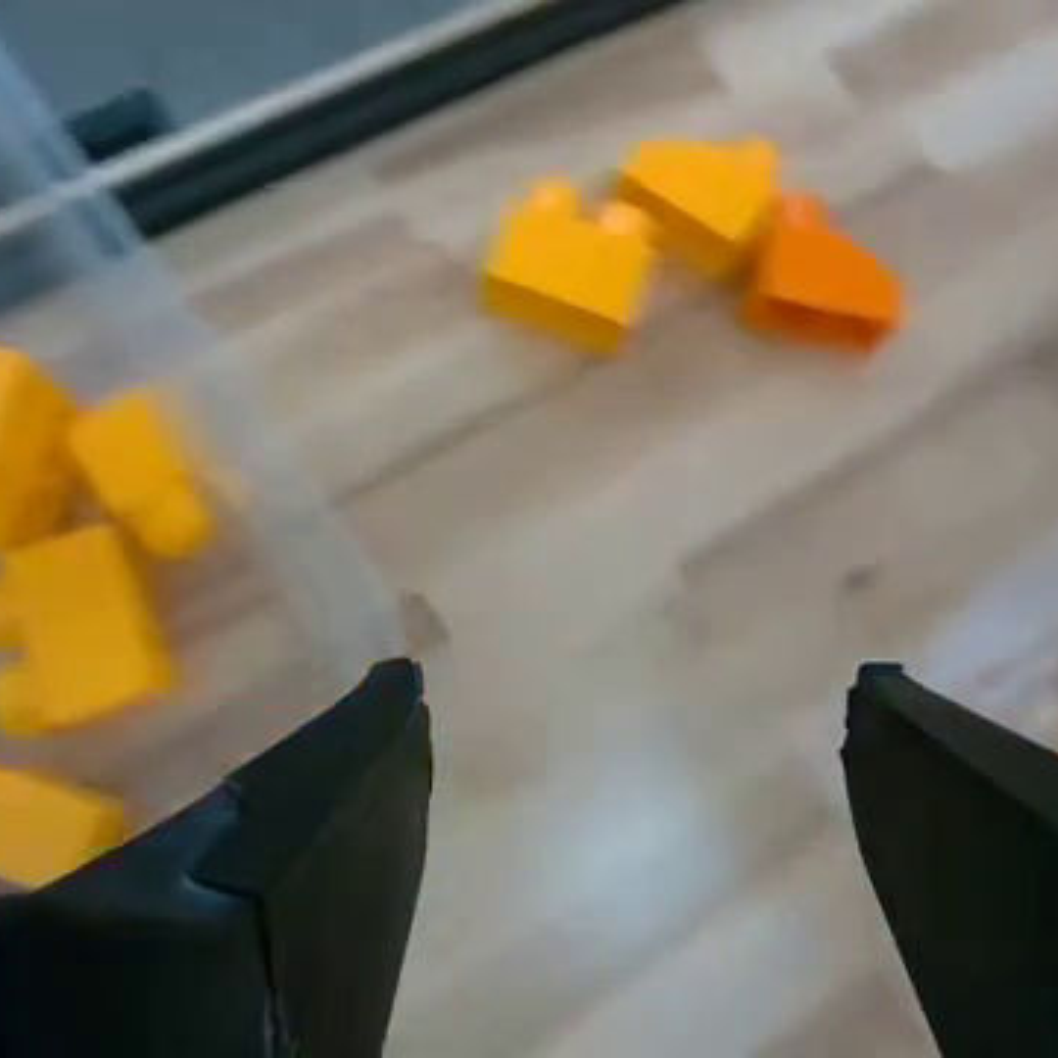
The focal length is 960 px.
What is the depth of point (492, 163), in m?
0.427
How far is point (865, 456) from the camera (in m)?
0.421
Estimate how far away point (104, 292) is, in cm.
39.1
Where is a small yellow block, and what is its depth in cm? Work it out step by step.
Position in the image: (27, 824)
Endpoints: (8, 879), (38, 777)
Apparent span = √((38 - 8)² + (879 - 777)²) = 106 px
Real span ≈ 3.4 cm
Depth = focal length × real span / apparent span = 960 × 3.4 / 106 = 30.8 cm
